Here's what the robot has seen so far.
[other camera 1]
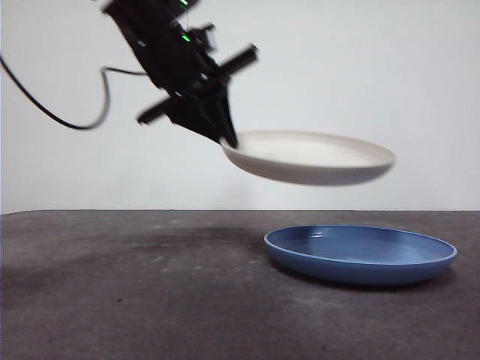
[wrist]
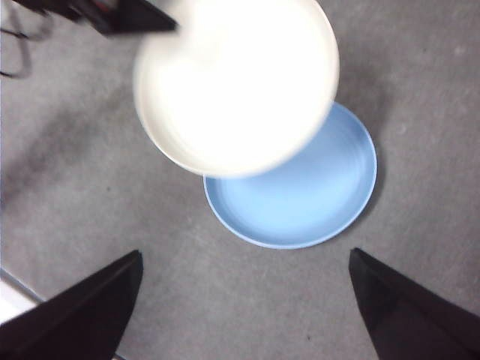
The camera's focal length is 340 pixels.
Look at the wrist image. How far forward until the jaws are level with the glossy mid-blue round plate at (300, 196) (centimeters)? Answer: roughly 25.7 cm
